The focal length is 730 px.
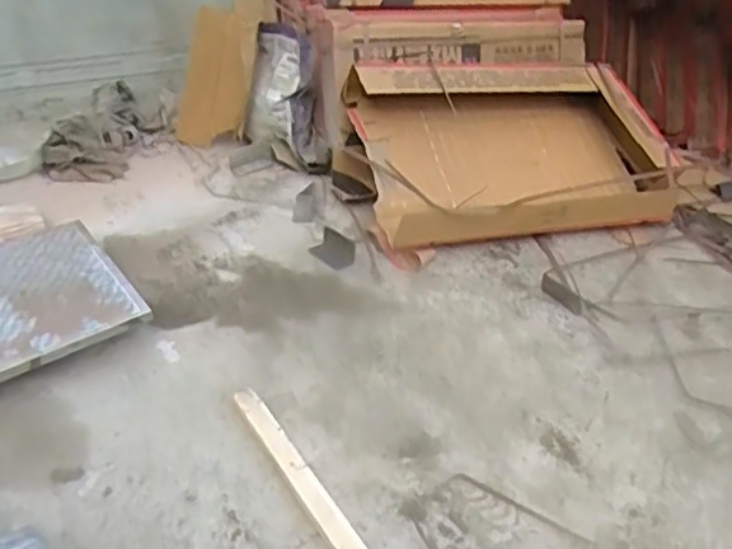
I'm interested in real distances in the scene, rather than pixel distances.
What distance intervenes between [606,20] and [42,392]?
1680 mm

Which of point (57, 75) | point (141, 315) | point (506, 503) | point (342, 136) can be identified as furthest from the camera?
point (57, 75)

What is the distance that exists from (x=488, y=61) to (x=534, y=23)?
15.4 cm

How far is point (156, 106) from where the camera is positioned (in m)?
1.669

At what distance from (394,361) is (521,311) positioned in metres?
0.252

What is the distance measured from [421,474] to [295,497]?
0.161 m

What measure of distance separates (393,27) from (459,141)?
0.263m

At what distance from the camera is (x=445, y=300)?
1210mm

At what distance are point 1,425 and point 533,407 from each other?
2.340 ft

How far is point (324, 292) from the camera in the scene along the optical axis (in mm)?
1204

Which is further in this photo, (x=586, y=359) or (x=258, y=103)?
(x=258, y=103)

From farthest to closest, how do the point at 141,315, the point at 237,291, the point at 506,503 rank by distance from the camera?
1. the point at 237,291
2. the point at 141,315
3. the point at 506,503

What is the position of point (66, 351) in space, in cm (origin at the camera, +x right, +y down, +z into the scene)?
(-41.4, 10.6, 101.6)

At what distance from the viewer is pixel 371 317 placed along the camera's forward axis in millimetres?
1162

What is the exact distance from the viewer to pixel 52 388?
3.322ft

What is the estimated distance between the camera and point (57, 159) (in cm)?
147.0

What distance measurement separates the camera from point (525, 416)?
1.018m

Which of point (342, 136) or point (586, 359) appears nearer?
point (586, 359)

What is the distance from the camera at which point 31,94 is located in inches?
67.71

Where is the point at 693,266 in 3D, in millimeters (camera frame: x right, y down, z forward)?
(616, -16, 1383)

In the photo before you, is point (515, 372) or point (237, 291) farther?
point (237, 291)

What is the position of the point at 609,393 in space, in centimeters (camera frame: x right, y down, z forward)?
(35.2, 17.2, 106.3)

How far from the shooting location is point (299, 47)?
146.6 cm
